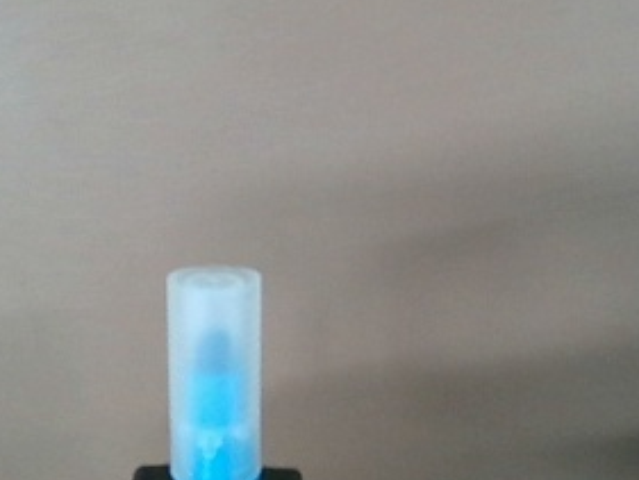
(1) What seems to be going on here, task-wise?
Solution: Possibly holding a marker
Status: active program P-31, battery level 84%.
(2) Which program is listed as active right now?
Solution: The active program is P-31.
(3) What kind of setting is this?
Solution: It's a plain greyish-beige backdrop with soft shadows.
(4) Estimate how far from the lens the blue marker near column 212, row 383 is.
Solution: The camera is separated from the blue marker near column 212, row 383 by 5.9 inches.
(5) Out of the spot at pixel column 562, row 296 and the spot at pixel column 246, row 305, which is closer in?
Solution: Measured from the camera, the closer of the spot at pixel column 562, row 296 and the spot at pixel column 246, row 305 is the spot at pixel column 246, row 305.
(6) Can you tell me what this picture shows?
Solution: A blue marker or highlighter with a frosted translucent cap stands upright at the bottom of the view, with dark pieces on either side of it, against a plain, blurry greyish-beige background.
